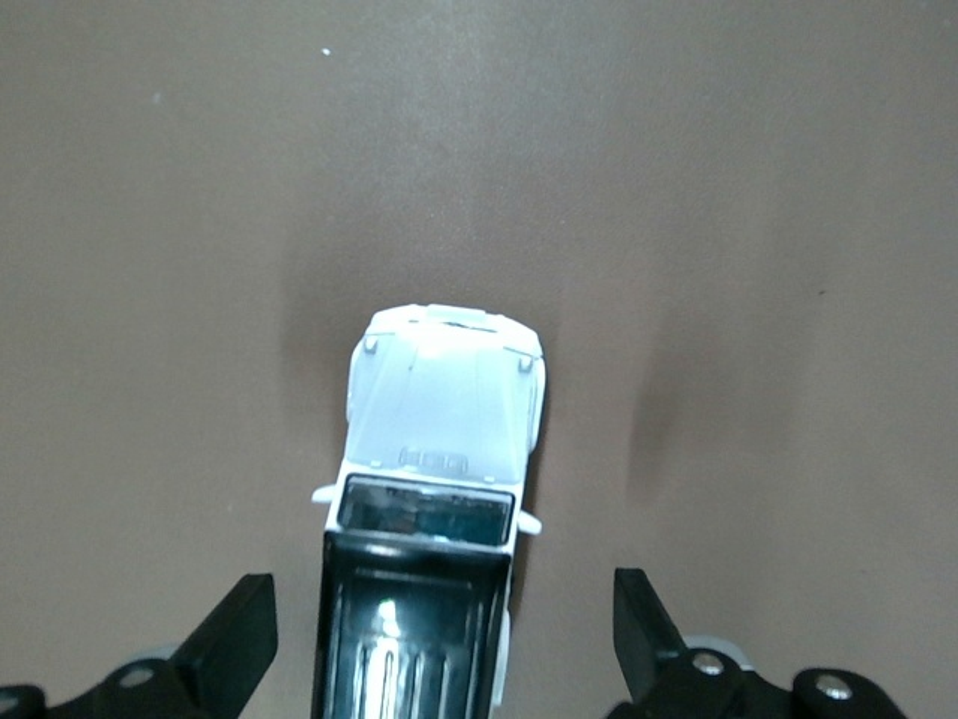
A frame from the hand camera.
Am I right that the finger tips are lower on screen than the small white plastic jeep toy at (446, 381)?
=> yes
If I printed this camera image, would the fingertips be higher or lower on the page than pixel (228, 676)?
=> higher
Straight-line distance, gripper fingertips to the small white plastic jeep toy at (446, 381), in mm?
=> approx. 60 mm
